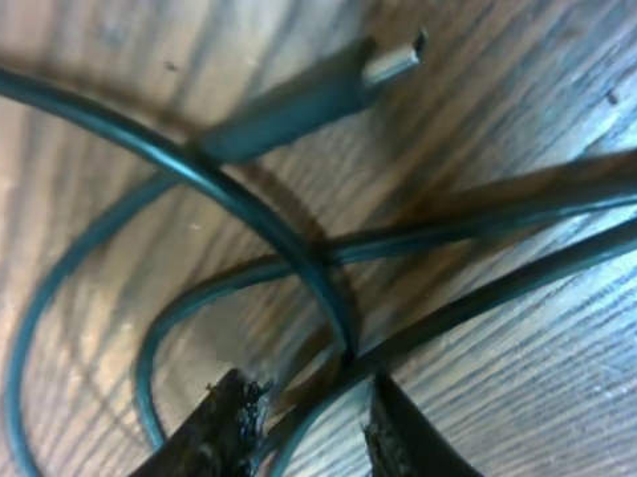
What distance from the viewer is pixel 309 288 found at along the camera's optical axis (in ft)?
0.27

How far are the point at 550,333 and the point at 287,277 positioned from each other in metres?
0.05

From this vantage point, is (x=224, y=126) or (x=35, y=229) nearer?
(x=224, y=126)

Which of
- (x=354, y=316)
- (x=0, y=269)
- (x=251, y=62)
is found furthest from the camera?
(x=0, y=269)

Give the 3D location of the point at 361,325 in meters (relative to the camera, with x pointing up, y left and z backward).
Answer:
(-0.018, -0.009, -0.088)

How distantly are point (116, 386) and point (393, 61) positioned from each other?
0.382ft

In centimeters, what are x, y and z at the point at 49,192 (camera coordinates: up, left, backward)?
(1.0, 5.7, -9.1)

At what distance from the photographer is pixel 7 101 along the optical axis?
82 mm

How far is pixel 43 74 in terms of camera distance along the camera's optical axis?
7.7 cm

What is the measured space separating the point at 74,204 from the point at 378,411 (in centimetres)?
7.6

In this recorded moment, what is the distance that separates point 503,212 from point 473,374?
0.04 metres

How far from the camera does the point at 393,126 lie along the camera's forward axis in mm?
66

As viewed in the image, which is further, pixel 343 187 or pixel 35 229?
pixel 35 229

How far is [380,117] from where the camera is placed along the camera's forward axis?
66 millimetres

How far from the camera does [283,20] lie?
6.3cm

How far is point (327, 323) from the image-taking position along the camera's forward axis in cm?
9.0

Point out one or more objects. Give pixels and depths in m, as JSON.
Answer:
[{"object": "plug", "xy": [382, 64], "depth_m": 0.061}]

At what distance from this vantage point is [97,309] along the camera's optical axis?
108 millimetres
